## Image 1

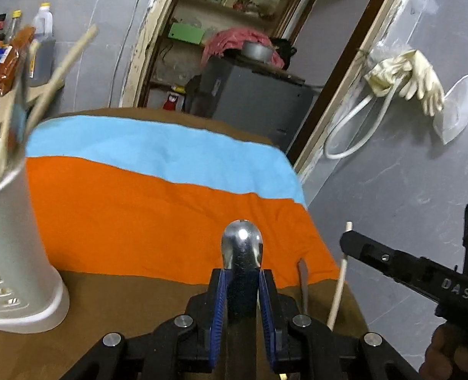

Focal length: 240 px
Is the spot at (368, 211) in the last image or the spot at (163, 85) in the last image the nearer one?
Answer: The spot at (368, 211) in the last image.
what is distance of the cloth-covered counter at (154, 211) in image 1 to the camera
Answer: Around 256 mm.
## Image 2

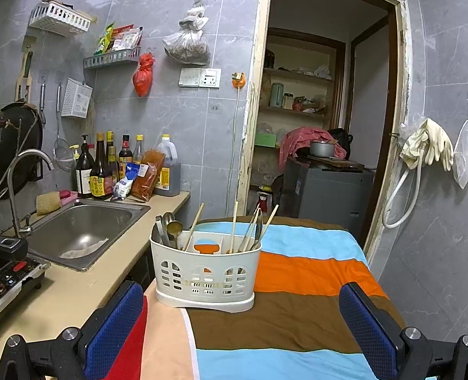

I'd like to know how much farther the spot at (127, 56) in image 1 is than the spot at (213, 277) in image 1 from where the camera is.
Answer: Around 453 mm.
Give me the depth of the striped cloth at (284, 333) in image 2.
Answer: Around 328 mm.
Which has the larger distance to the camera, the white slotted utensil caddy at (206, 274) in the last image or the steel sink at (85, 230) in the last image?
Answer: The steel sink.
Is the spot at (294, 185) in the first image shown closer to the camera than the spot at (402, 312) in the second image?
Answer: Yes.
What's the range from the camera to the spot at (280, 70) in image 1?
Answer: Around 1205 mm.
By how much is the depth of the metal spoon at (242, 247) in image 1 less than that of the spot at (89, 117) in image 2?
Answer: 801 mm.
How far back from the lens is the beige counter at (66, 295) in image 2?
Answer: Around 340 mm.
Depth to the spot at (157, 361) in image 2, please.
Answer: Around 253 mm.
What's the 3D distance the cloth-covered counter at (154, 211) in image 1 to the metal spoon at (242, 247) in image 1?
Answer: Around 167 mm.
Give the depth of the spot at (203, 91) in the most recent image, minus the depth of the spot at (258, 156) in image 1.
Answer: 481 mm.
